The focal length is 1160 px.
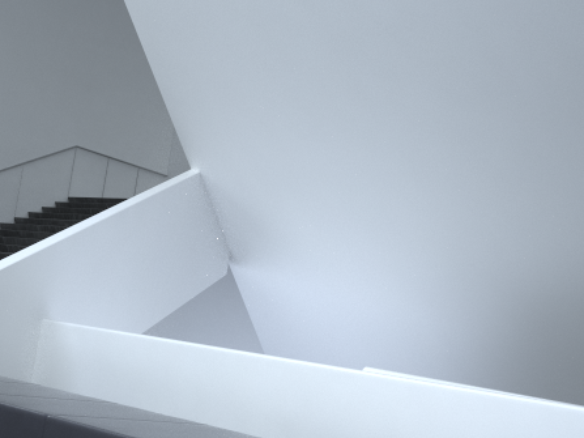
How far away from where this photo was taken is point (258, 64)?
48.1ft

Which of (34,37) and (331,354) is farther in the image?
(34,37)

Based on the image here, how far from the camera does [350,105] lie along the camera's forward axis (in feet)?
44.9

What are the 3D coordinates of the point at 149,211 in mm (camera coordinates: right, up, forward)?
(-2105, 117, 17137)

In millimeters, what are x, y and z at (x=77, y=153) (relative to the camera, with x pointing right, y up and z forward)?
(-4588, 1401, 24822)

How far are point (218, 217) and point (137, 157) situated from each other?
7.83 metres

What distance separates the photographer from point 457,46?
11399 mm

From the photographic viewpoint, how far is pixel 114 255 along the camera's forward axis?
53.5ft

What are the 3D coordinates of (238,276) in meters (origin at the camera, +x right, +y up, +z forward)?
(-0.95, -1.02, 20.55)

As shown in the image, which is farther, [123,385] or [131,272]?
[131,272]

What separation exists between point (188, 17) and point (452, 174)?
4375 mm

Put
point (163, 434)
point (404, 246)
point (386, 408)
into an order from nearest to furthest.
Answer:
point (163, 434), point (386, 408), point (404, 246)

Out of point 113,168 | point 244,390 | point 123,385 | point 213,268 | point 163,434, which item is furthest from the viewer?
point 113,168

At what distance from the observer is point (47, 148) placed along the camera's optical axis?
23991 mm

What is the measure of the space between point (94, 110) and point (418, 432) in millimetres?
16431

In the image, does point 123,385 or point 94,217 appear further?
point 94,217

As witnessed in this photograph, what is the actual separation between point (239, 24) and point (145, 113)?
12.8 meters

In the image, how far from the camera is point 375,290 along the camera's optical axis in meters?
16.7

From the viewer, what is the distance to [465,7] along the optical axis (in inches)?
429

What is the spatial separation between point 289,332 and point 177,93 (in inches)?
215

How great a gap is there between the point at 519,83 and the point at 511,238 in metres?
2.53

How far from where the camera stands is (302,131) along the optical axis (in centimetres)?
1503

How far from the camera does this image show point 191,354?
12.6 meters
